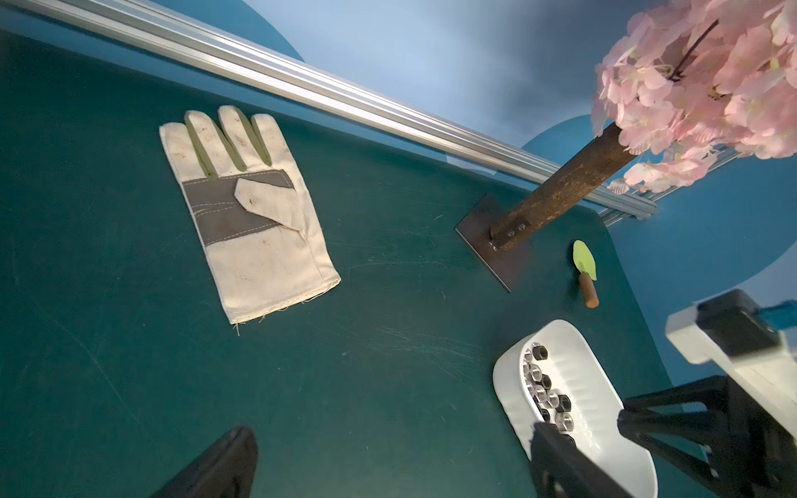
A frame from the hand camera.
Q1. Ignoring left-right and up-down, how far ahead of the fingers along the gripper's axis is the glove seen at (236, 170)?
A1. ~0.282 meters.

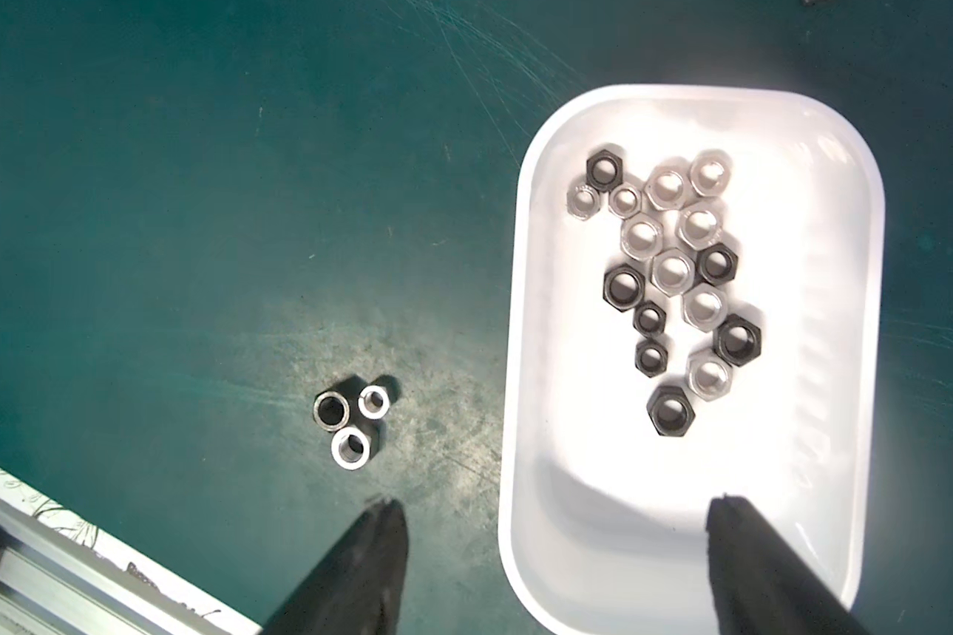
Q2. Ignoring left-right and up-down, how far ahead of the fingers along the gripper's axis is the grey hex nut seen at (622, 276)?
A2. ~0.195 meters.

